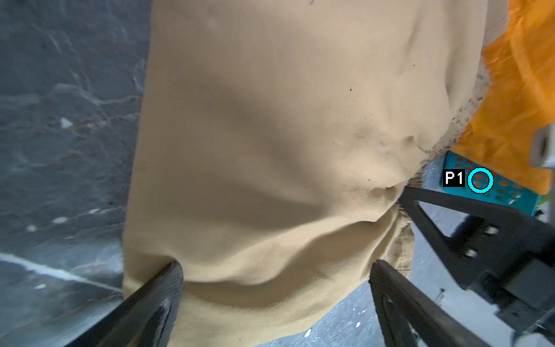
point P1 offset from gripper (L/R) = Right: 0.298 m
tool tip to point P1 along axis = 0.177 m
